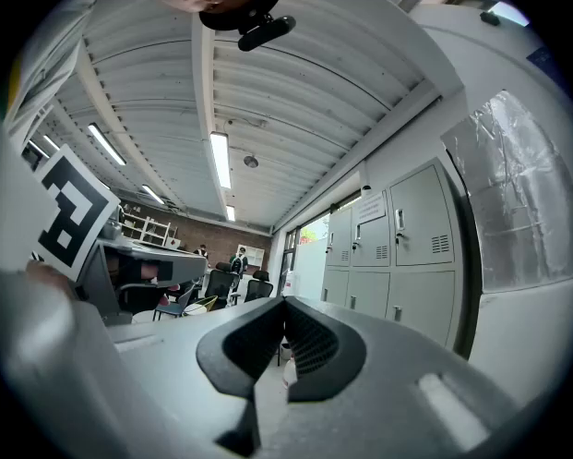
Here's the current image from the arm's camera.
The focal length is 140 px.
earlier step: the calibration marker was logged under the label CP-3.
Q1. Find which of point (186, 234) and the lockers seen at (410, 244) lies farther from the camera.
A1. point (186, 234)

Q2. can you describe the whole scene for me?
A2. it's a wide fisheye view of an office or lab room with a white ridged ceiling and long bright lights. grey metal cabinets line the right side, and there are desks, dark chairs and a few people further back on the left. a black gripper pokes into the view at the bottom, and a black and white square marker is on the left.

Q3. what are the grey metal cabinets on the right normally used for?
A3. they're normally used for storing belongings or supplies behind closed doors.

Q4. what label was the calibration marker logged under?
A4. it was logged under the label CP-3.

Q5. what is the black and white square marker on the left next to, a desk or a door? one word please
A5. desk

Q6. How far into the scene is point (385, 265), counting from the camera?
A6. 2.0 feet

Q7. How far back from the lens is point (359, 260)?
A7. 2.5 feet

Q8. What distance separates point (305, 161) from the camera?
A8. 6.5 feet

